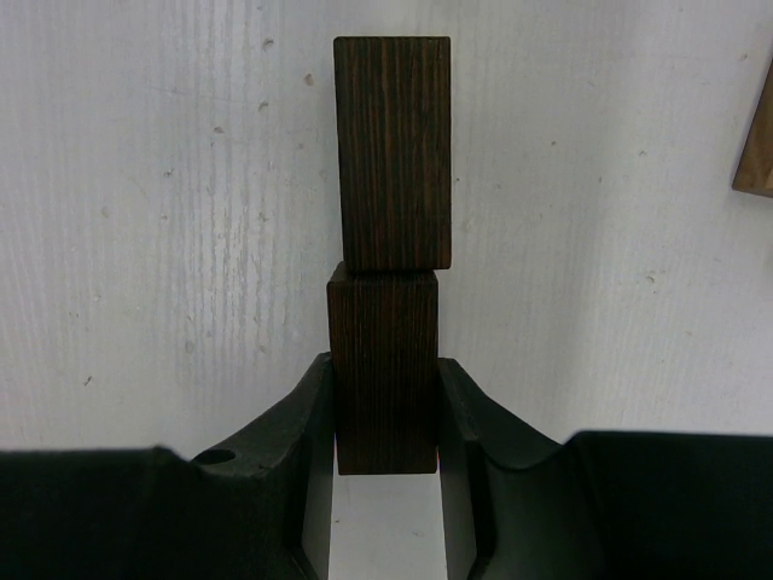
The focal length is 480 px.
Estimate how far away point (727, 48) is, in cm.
15.0
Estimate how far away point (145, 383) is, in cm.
15.6
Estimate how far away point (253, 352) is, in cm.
15.6
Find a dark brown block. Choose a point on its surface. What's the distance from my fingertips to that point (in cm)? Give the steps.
Where the fingertips would meet: pixel (391, 354), depth ≈ 14.9 cm
Dark brown block: pixel (393, 81), depth ≈ 11.5 cm
Forward = object depth − fingertip depth = 11.5 − 14.9 = -3.4 cm
Right of the fingertips ≈ 0.1 cm
Down from the fingertips ≈ -7.0 cm
Distance = √(forward² + right² + down²) = √((-3.4)² + 0.1² + (-7.0)²) = 7.8 cm
